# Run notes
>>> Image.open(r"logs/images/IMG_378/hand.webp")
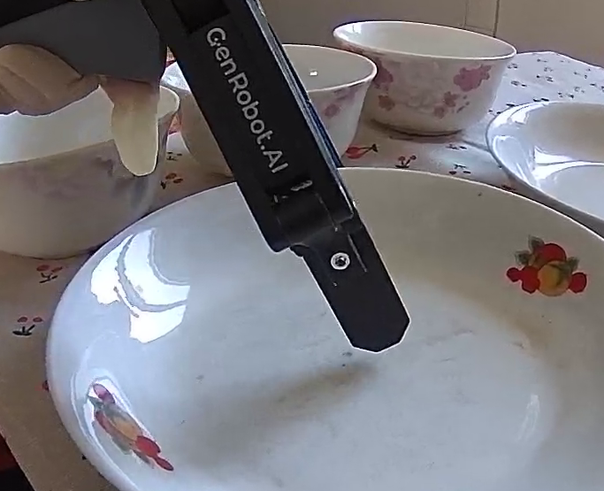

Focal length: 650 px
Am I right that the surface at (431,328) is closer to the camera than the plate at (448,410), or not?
no
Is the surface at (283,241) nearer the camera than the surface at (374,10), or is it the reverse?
The closer one is the surface at (283,241).
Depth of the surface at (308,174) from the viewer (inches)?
Approximately 5.8 inches.
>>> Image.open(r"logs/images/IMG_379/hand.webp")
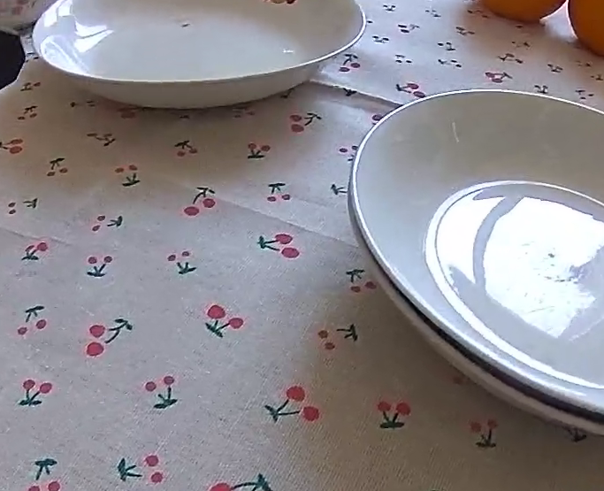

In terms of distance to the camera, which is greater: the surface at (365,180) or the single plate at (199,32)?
The single plate at (199,32) is the farther one.
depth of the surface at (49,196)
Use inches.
10.9 inches.
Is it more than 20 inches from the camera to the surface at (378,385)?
no
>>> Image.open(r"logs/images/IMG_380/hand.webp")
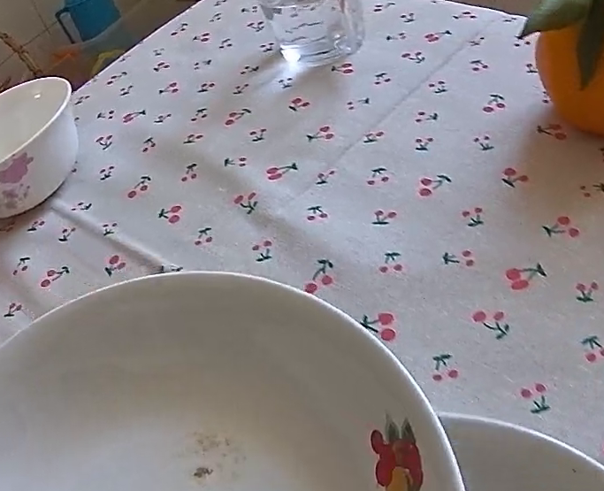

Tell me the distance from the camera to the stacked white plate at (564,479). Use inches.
Its depth is about 7.1 inches.
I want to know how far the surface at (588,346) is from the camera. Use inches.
9.6 inches, roughly.
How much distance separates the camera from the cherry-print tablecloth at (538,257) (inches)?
Roughly 11.1 inches.
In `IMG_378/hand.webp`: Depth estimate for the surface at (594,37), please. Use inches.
Roughly 46.9 inches from the viewpoint.
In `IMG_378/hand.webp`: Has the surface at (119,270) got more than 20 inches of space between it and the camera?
no
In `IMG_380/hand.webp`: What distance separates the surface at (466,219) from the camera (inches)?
The surface at (466,219) sits about 12.2 inches away.
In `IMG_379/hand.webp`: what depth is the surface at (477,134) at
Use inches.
The camera is 11.4 inches from the surface at (477,134).
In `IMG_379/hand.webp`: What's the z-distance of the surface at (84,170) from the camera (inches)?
The camera is 11.4 inches from the surface at (84,170).
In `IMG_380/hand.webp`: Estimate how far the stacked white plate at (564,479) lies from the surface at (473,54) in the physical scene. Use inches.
My estimate is 11.8 inches.
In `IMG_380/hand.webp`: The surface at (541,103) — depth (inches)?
Roughly 14.1 inches from the viewpoint.
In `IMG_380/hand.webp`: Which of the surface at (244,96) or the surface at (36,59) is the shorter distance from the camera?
Going with the surface at (244,96).
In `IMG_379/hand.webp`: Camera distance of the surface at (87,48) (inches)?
Looks like 14.5 inches.
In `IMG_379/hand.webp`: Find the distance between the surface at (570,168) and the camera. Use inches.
11.5 inches.
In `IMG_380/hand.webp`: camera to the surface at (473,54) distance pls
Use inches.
About 16.0 inches.
